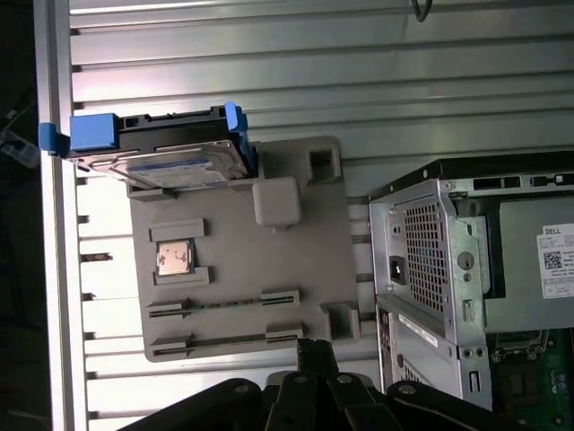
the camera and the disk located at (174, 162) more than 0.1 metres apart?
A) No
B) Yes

B) Yes

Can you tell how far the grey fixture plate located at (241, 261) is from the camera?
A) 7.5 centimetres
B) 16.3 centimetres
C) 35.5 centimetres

C) 35.5 centimetres

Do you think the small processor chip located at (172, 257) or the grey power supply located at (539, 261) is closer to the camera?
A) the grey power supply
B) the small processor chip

A) the grey power supply

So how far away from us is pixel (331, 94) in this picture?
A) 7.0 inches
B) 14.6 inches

B) 14.6 inches

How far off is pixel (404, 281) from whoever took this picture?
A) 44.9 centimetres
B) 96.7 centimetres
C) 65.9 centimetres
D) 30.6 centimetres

D) 30.6 centimetres

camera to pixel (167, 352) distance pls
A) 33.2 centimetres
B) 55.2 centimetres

A) 33.2 centimetres

